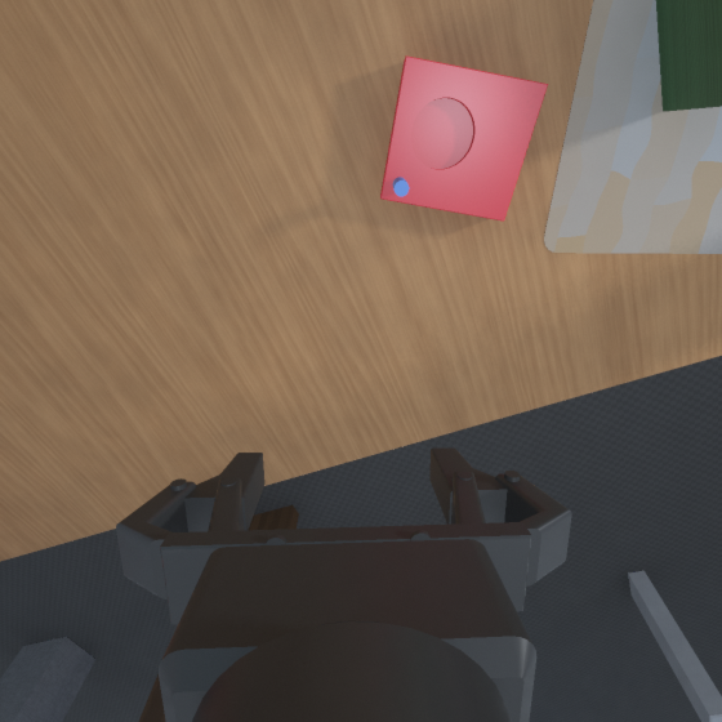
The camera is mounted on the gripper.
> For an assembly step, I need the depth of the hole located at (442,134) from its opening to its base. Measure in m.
0.005
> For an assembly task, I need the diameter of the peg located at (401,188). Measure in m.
0.008
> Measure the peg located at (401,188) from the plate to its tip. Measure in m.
0.021
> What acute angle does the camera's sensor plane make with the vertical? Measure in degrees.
61
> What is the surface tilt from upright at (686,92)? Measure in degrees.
0
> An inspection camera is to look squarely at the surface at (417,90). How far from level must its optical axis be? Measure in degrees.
90
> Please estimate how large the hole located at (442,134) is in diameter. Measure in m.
0.033
